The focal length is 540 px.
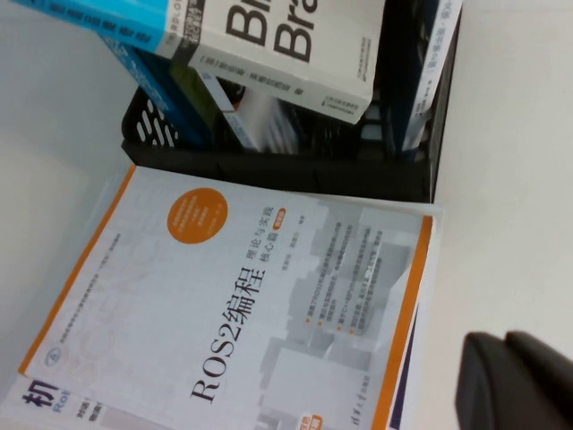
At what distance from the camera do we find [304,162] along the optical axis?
399mm

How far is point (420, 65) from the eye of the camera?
35.0cm

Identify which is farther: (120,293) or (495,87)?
(495,87)

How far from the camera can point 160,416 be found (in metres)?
0.355

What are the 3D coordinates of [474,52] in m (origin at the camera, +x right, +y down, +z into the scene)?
(0.191, -0.166, 0.531)

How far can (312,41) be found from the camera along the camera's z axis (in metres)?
0.288

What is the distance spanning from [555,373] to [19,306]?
1.569 ft

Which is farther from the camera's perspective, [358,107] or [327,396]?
[327,396]

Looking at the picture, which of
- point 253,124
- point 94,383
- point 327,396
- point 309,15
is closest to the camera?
point 309,15

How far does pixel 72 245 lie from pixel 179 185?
5.19 inches

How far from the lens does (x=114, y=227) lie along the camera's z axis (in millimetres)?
443

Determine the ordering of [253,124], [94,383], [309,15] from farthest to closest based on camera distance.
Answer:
1. [253,124]
2. [94,383]
3. [309,15]

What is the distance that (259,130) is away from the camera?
438 millimetres

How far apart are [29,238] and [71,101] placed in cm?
16.8

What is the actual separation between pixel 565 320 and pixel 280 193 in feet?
0.738

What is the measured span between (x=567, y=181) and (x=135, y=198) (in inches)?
13.95

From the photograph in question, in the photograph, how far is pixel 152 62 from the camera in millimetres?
390

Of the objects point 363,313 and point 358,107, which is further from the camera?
point 363,313

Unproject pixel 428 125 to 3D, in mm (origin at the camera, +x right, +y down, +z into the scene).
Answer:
(109, -70, 392)

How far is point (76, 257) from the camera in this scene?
0.493 m

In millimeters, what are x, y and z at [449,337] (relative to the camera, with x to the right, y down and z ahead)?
(126, 85, 398)

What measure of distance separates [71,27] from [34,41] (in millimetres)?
49

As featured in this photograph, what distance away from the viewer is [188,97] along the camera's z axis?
1.423 feet
